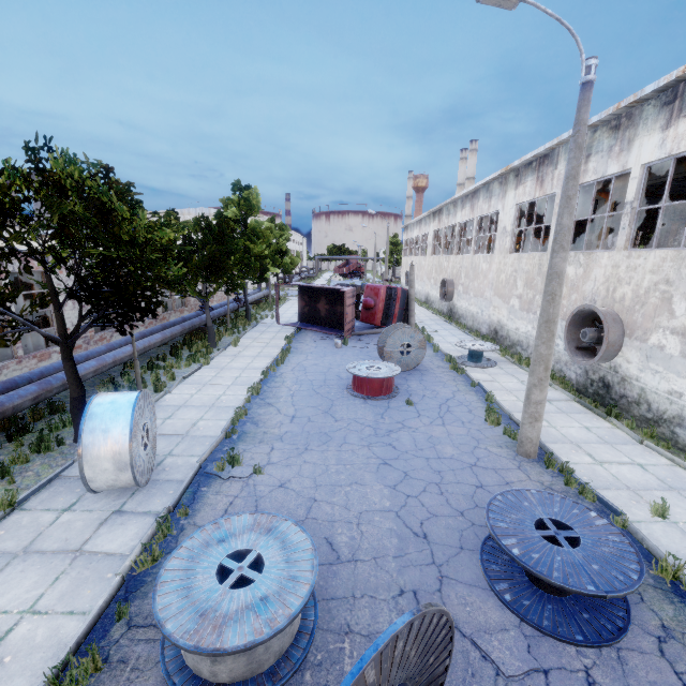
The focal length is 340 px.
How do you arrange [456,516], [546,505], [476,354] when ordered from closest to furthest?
[546,505]
[456,516]
[476,354]

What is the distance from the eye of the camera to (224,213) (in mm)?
23016

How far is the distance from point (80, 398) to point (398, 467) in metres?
8.44

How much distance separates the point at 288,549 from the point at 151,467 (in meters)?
4.80

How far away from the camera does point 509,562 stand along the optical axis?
579 cm

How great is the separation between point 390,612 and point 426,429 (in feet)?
19.2

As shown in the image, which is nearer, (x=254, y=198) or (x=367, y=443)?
(x=367, y=443)

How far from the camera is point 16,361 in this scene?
41.2ft

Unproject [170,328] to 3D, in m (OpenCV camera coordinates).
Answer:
(-8.82, -0.74, 17.59)

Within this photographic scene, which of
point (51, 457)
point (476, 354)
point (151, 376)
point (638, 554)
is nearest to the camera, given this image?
point (638, 554)

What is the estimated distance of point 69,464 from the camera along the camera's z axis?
808 cm

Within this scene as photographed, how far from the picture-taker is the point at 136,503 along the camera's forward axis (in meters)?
7.04

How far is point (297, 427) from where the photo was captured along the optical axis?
33.9 ft

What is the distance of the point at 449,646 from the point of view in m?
3.52

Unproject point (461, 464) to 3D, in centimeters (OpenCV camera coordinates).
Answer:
(297, 305, 859)

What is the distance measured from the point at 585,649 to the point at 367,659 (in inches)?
158

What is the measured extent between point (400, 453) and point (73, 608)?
22.4 feet

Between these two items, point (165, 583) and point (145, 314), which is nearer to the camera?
point (165, 583)

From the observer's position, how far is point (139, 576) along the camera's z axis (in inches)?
214

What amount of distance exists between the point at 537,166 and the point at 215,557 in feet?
65.8

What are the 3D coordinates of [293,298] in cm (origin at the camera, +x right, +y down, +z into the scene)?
(-619, -553, 4262)

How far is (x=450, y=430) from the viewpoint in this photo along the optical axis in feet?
33.9
